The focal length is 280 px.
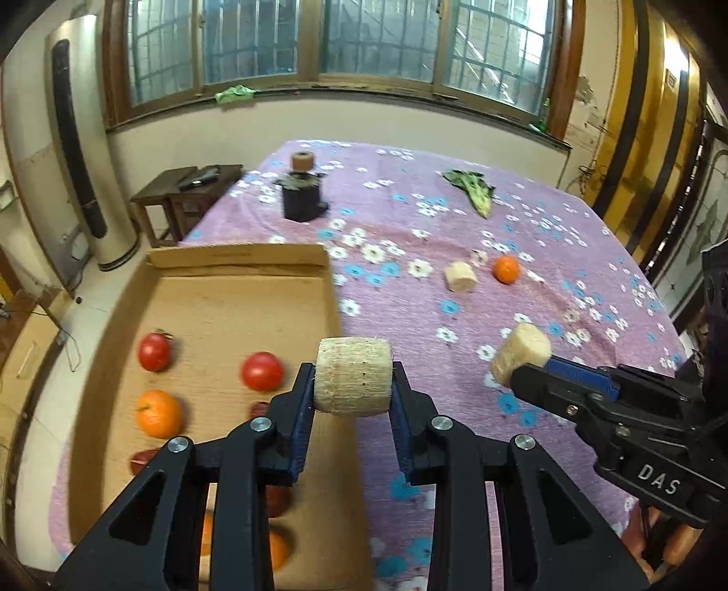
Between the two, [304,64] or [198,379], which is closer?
[198,379]

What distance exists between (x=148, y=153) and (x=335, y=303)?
1809 mm

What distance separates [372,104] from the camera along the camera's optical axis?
1.056 metres

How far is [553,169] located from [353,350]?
5.382ft

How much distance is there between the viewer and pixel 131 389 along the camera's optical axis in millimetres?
175

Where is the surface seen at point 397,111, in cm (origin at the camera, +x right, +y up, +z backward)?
(21.6, 85.7, -106.8)

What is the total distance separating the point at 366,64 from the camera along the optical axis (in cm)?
105.3

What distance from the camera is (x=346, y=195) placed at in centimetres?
44.0

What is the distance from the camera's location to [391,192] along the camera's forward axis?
46.0 centimetres

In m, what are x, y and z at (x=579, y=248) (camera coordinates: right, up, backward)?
(0.449, 0.098, -0.406)

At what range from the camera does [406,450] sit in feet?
0.239

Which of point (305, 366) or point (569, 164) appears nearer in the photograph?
point (305, 366)

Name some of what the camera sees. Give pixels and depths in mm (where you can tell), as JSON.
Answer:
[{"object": "pale cylindrical chunk", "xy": [354, 374], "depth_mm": 103}, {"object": "cork-like knob", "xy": [302, 161], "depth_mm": 333}, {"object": "small dark side table", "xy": [181, 200], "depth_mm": 1085}, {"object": "orange", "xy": [505, 268], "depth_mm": 297}, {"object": "tall air conditioner", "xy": [77, 145]}, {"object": "cardboard tray", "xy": [218, 291], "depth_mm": 264}]

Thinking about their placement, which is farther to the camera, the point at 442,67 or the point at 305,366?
the point at 442,67

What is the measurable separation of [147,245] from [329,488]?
1.996m

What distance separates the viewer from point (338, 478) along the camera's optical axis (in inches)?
6.38

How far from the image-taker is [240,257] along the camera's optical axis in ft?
0.881

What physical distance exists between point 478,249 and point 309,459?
333 millimetres
